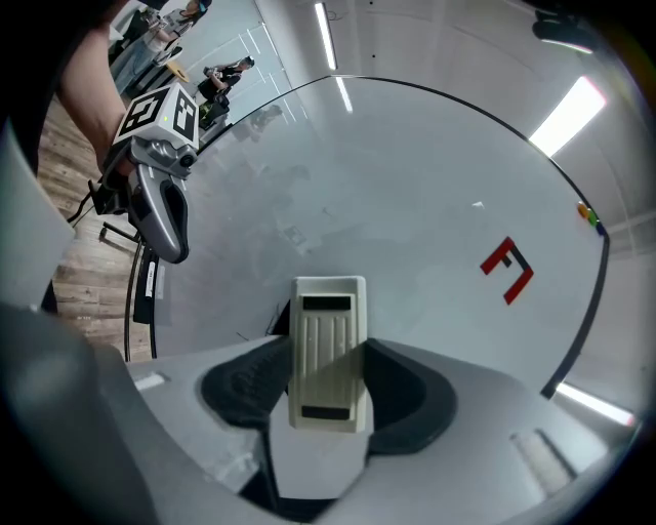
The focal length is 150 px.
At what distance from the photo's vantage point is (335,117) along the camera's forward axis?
275 millimetres

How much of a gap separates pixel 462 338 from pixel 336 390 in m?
0.11

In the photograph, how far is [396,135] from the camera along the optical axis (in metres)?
0.20

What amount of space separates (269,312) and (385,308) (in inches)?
4.48

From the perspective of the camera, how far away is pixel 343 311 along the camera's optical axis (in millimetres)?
98

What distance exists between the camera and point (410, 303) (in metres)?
0.12

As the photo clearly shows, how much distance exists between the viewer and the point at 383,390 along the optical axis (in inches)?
2.53

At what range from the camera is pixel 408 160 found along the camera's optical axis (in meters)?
0.17

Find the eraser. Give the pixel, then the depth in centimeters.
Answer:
(329, 342), 9.3 centimeters

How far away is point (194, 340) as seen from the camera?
0.16 meters

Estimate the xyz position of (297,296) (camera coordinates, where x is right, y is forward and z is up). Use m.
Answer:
(-0.021, 0.101, -0.024)

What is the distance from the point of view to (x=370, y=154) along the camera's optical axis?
19.7cm

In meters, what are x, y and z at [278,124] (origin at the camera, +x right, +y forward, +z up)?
(-0.147, 0.351, 0.395)

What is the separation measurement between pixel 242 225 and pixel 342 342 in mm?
211

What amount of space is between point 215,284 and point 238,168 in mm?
283

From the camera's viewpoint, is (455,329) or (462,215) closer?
(455,329)

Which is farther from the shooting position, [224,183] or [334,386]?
[224,183]

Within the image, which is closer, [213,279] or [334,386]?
[334,386]
